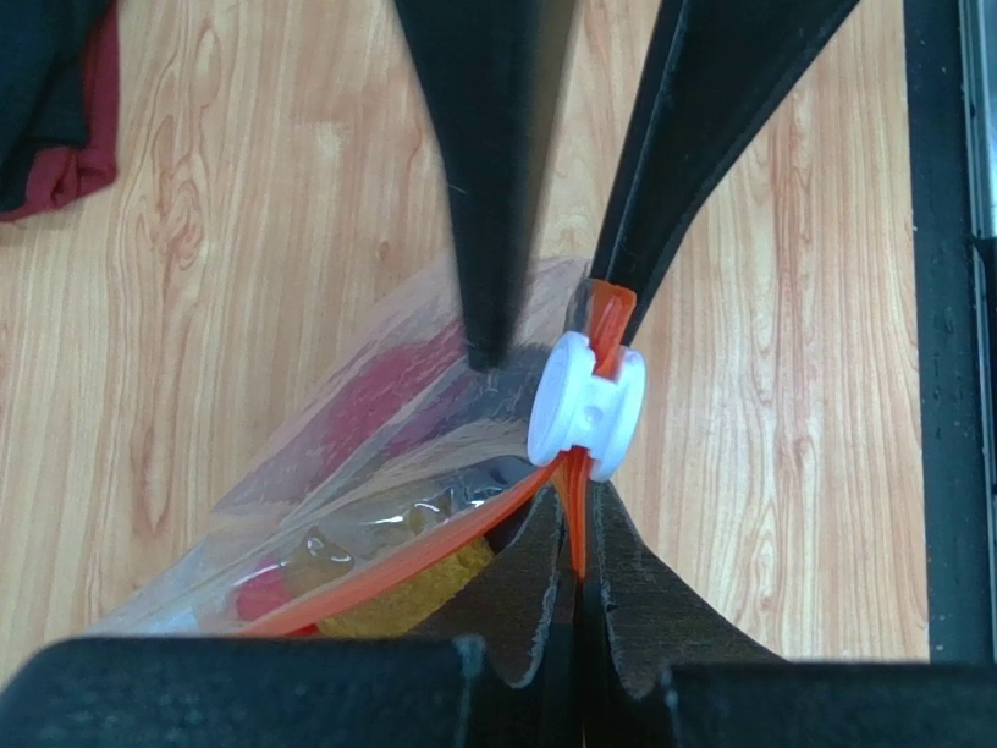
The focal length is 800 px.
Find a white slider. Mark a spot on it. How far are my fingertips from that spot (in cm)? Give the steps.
Where the fingertips would meet: pixel (581, 502), depth ≈ 14.9 cm
White slider: pixel (588, 407), depth ≈ 11.7 cm
Forward = object depth − fingertip depth = 11.7 − 14.9 = -3.2 cm
Right of the fingertips ≈ 0.1 cm
Down from the fingertips ≈ -1.8 cm
Straight-line distance = √(forward² + right² + down²) = √((-3.2)² + 0.1² + (-1.8)²) = 3.7 cm
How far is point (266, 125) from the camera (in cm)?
39.8
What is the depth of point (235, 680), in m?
0.033
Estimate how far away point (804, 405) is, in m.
0.375
